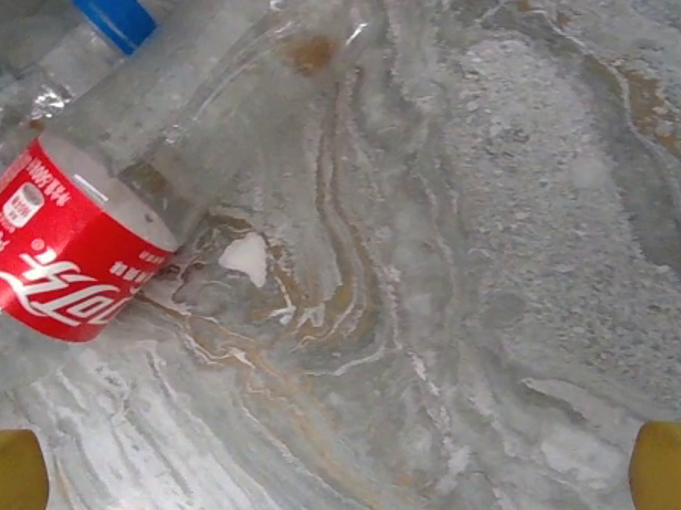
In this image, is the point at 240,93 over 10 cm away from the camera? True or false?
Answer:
true
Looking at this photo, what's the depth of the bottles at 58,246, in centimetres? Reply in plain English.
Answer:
The estimated depth of the bottles at 58,246 from the camera is 18.5 cm.
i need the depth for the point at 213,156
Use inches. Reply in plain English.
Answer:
The range from the camera to the point at 213,156 is 8.7 in.
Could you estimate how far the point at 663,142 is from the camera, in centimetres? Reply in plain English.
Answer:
In camera coordinates, the point at 663,142 has a depth of 19.9 cm.
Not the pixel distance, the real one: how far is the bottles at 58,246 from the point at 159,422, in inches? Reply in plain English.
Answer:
In the real scene, the bottles at 58,246 and the point at 159,422 are separated by 3.1 in, point to point.
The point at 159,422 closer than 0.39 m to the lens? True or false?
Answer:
true
